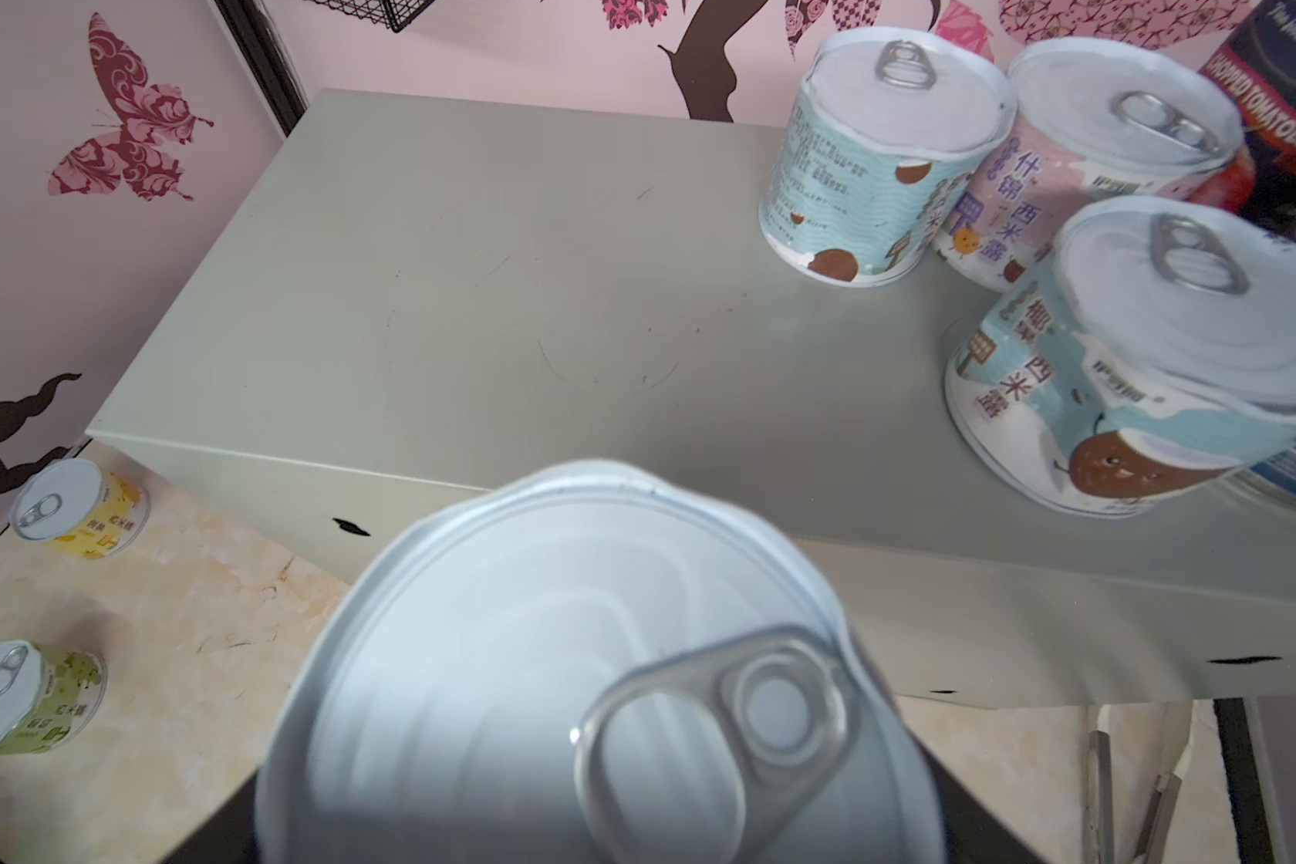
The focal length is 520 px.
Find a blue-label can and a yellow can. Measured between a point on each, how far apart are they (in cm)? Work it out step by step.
Blue-label can: pixel (902, 113), depth ≈ 18.6 cm
Yellow can: pixel (79, 511), depth ≈ 47.3 cm
Offset in the image plane ≈ 61.4 cm
Depth offset = 47.3 - 18.6 = 28.7 cm
Distance = √(offset in the image plane² + depth offset²) = √(61.4² + 28.7²) = 67.8 cm
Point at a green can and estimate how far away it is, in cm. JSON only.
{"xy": [23, 698], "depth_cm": 40.1}
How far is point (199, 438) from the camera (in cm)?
18.7
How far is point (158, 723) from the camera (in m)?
0.444
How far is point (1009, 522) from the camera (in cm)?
17.2
